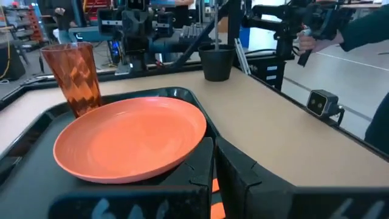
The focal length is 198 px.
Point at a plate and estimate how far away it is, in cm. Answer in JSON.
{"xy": [131, 146], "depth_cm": 35.3}
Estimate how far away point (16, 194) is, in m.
0.28
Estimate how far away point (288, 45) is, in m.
0.82
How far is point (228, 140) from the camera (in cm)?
36.9
